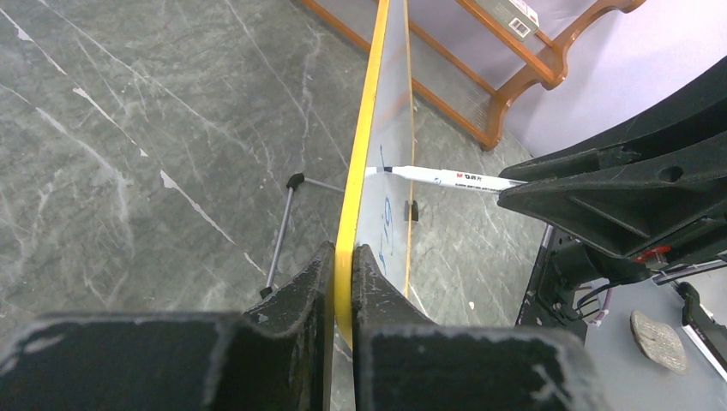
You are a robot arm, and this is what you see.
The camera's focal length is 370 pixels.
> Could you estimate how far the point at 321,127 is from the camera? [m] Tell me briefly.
0.496 m.
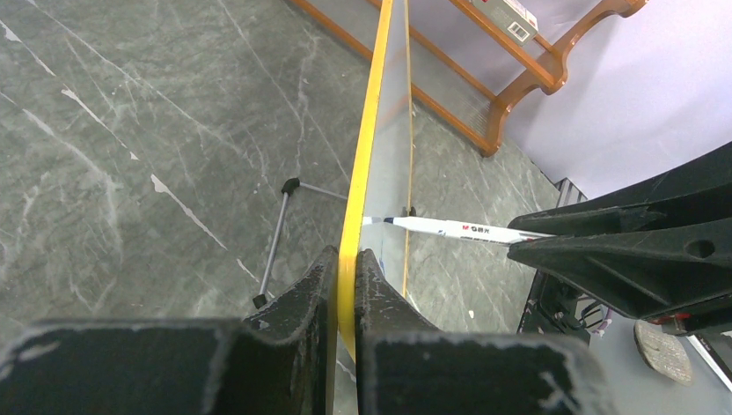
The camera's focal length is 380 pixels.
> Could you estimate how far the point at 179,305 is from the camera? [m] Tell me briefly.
0.316 m.
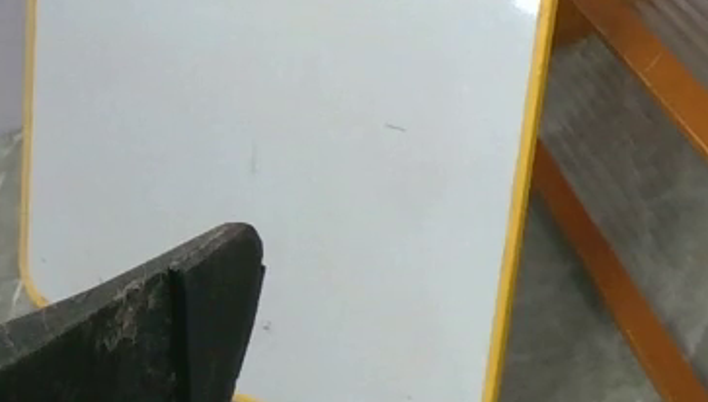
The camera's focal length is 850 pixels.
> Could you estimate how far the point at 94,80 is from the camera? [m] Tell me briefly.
0.526 m.
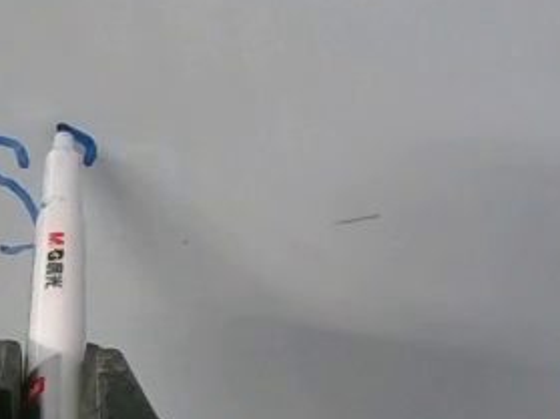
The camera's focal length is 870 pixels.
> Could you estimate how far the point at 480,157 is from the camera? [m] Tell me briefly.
0.233 m.
